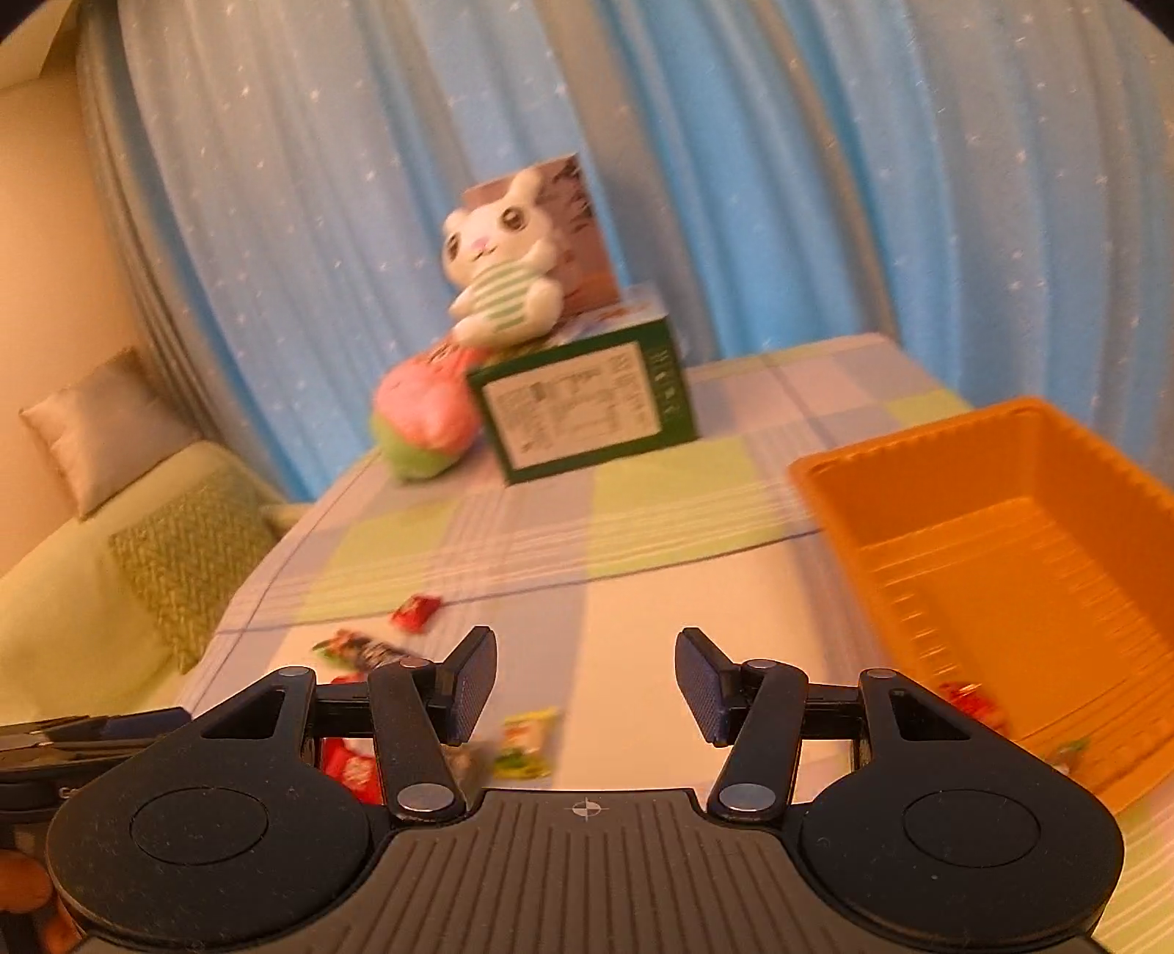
Would carrying the green box @ 601,392 to the orange basket @ 1004,551 move it farther from the camera or closer to the camera?
a. closer
b. farther
a. closer
With fingers that open to 23 centimeters, is the green box @ 601,392 narrow enough for the gripper to close around it?
a. Yes
b. No
a. Yes
To bring the small red candy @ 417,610 to the green box @ 601,392, is the motion to the right or to the left in the image?
a. left
b. right
b. right
Up or down: where is the green box @ 601,392 in the image relative to the orange basket @ 1004,551?
a. down
b. up
b. up
Can you tell me if the small red candy is right or left of the orange basket @ 1004,551 in this shot?
a. left
b. right
a. left
